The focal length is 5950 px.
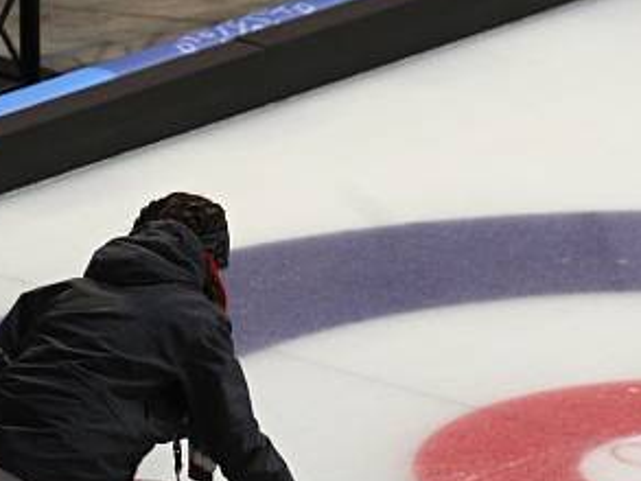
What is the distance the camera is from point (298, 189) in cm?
1941

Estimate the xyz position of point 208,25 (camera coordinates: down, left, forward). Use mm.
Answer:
(-853, 442, 23593)

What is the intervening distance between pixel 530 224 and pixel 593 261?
62 cm

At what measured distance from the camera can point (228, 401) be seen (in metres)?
13.0

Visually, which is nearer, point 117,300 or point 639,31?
point 117,300

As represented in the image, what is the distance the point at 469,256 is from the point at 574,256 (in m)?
0.33

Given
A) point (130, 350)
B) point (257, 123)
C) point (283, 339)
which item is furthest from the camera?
point (257, 123)

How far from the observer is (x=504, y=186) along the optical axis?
19.4m

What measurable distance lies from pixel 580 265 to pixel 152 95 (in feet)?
7.88

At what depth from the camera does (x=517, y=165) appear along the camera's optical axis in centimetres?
1975

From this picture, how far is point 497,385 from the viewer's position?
16672 millimetres

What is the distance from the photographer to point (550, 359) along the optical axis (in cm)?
1697

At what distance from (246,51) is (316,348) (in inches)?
143

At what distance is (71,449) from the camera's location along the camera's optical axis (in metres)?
12.8

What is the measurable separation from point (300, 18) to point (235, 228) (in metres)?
2.49

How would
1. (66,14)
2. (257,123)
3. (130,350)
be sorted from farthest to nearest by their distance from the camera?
1. (66,14)
2. (257,123)
3. (130,350)

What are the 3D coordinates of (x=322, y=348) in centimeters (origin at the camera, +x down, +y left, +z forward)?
(31, -1, 1710)

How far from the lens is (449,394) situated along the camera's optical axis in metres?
16.6

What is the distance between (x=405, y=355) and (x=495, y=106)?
3735mm

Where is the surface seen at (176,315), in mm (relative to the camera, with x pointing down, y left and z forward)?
(164, 313, 12903)

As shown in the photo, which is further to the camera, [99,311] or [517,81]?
[517,81]

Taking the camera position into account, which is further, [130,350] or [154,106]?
[154,106]

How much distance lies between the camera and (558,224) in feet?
61.7
